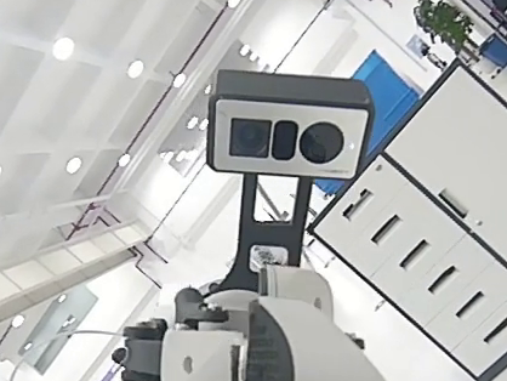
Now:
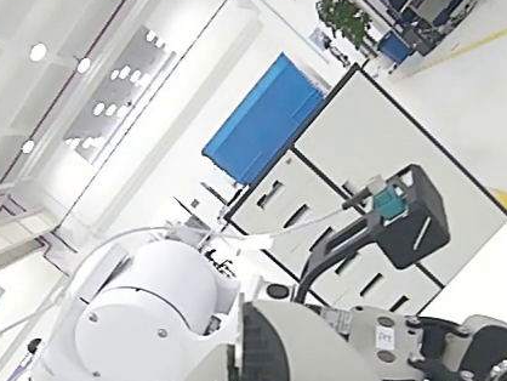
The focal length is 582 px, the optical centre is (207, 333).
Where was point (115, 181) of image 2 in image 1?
[206, 193]
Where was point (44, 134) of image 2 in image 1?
[139, 147]
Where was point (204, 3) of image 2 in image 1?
[298, 15]
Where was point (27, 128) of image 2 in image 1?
[124, 142]
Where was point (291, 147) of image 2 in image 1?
[382, 152]
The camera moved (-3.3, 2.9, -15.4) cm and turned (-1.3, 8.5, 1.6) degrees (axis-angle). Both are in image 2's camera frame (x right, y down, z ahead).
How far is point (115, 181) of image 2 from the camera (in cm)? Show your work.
Same point in image 1: (206, 193)
Lens distortion: small
With the camera's turn undone = (206, 193) rotated by (1.3, -8.5, -1.6) degrees = (115, 178)
Shift in y = 178 − 181 = -3 px, too small to triangulate
Depth by eye ≈ 602.6 cm
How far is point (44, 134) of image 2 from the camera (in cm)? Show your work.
Same point in image 1: (139, 147)
Lens distortion: small
With the camera's turn undone = (139, 147) rotated by (1.3, -8.5, -1.6) degrees = (43, 130)
Shift in y = 130 − 134 = -4 px, too small to triangulate
Depth by eye ≈ 623.1 cm
